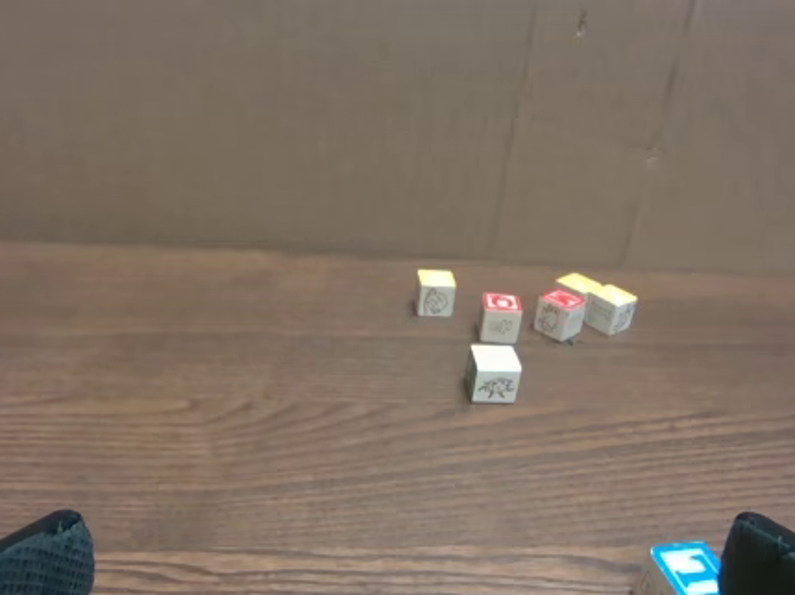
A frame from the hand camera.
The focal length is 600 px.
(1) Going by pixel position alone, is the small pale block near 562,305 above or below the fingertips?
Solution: above
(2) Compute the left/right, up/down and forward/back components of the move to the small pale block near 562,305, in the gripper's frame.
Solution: right 5.3 inches, down 4.8 inches and forward 14.9 inches
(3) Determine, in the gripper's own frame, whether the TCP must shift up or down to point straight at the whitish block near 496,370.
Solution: down
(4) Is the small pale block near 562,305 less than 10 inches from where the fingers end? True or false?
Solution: false
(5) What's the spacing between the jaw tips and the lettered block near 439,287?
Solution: approximately 16.3 inches
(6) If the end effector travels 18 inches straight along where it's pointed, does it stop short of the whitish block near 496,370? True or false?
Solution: false
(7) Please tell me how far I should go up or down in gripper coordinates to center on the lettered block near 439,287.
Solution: down 4.5 inches
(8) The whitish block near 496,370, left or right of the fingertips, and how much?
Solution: right 2.6 inches
